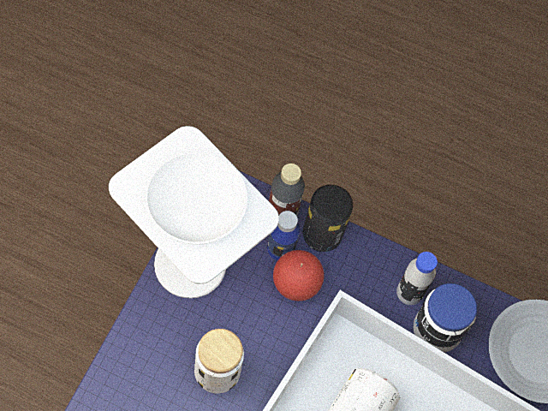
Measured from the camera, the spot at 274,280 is 5.8 feet away.
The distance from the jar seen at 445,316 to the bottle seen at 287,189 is 1.0 feet.
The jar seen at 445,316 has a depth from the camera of 5.6 feet.
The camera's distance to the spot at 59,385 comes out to 8.1 feet.
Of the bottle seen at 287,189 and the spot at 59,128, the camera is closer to the bottle seen at 287,189.
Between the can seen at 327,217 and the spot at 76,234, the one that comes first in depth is the can seen at 327,217.
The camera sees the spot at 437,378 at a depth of 5.8 feet.
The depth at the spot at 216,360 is 5.4 feet.
